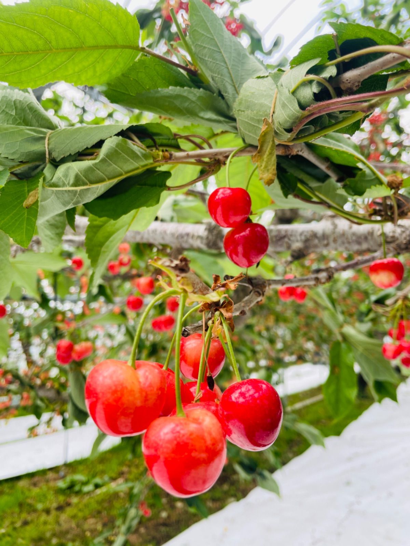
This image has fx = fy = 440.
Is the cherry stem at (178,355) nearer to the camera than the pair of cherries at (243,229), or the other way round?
The cherry stem.
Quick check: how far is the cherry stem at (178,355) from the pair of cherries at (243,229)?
0.075 meters.
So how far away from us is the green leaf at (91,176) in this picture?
0.174 meters.
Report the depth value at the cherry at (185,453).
0.131 meters.
